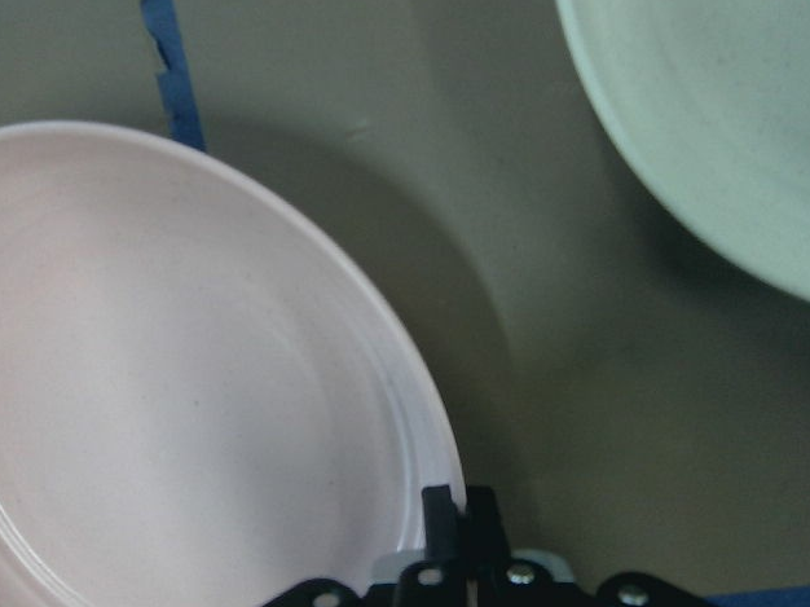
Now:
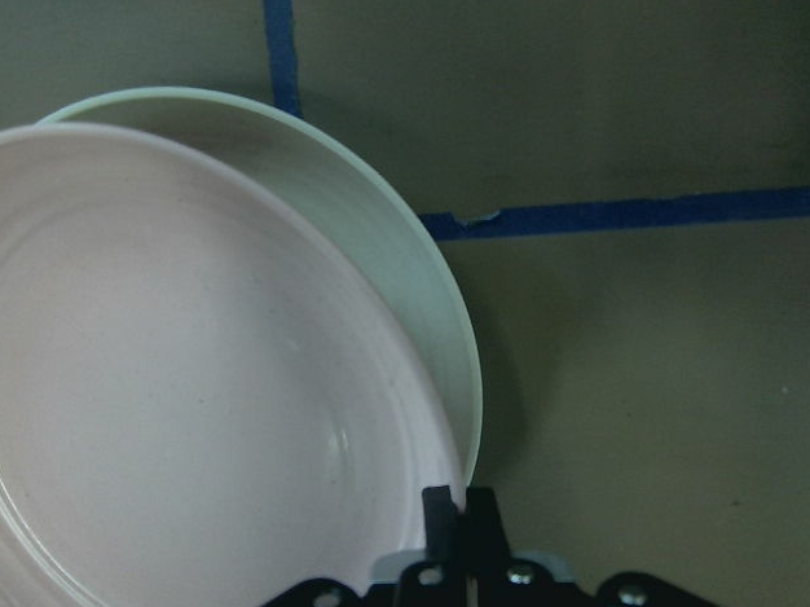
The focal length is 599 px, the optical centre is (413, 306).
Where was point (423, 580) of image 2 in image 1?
on the gripper
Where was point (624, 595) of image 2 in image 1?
on the gripper
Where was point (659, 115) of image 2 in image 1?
out of view
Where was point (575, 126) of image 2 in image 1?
out of view
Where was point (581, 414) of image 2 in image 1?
out of view
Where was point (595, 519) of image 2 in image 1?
out of view
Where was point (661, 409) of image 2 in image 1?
out of view
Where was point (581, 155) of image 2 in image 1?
out of view
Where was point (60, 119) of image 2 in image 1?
out of view
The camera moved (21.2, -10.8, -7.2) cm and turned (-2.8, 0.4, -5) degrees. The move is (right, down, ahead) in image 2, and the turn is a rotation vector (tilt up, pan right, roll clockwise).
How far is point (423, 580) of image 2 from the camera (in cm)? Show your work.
In image 1: it moves with the camera, so can't triangulate
Depth ≈ 11.2 cm
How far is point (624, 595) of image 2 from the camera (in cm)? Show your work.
In image 1: it moves with the camera, so can't triangulate
Depth ≈ 10.4 cm
